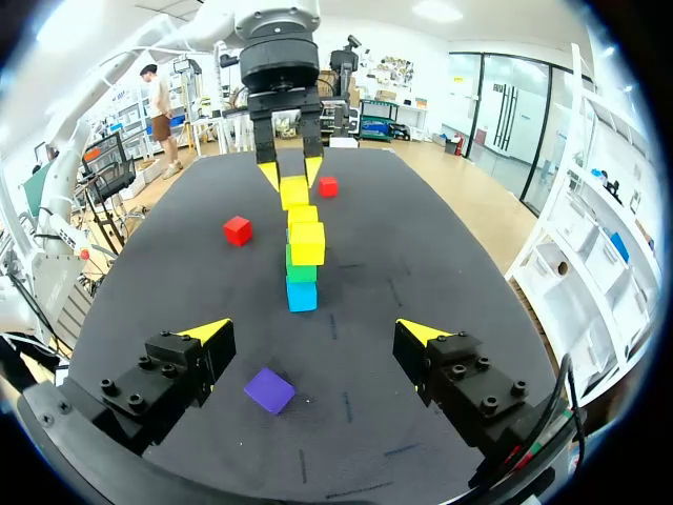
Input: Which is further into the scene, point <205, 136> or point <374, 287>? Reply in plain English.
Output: I'd go with point <205, 136>.
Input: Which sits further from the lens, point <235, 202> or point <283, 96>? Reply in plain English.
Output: Point <235, 202> is more distant.
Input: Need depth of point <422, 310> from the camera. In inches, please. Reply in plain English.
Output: Point <422, 310> sits about 9.5 inches away.
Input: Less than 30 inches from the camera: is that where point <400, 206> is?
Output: yes
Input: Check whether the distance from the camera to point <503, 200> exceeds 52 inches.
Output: yes
